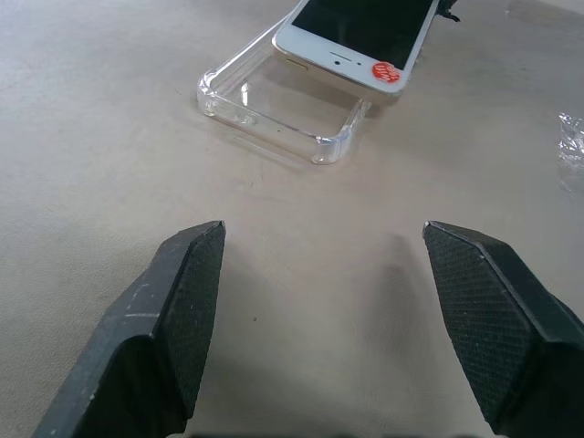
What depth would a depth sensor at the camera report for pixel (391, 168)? 0.129 metres
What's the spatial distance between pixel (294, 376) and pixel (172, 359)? 0.035 metres
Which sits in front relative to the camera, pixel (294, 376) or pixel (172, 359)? Pixel (172, 359)
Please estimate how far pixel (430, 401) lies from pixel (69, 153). 0.126 metres
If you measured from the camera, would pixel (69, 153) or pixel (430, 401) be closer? Pixel (430, 401)
